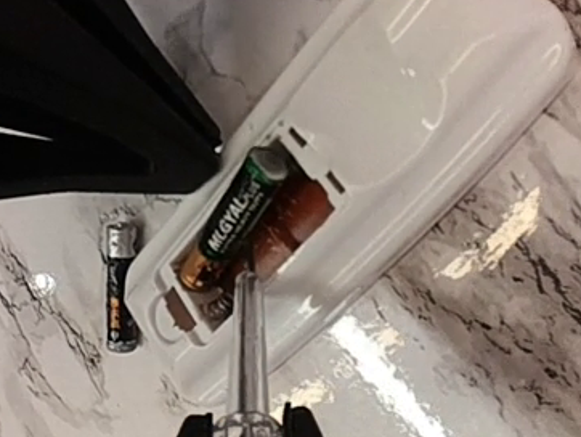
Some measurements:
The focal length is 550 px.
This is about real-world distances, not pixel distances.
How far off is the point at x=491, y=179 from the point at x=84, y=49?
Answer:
90 millimeters.
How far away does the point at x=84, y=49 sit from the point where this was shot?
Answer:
93 millimeters.
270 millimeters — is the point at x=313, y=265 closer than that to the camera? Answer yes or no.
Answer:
Yes.
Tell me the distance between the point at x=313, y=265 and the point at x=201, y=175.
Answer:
35 millimeters.
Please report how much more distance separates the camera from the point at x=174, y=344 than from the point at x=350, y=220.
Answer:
27 millimeters.
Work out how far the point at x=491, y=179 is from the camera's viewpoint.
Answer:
119 millimeters.
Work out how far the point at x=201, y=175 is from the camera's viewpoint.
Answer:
131 millimeters.
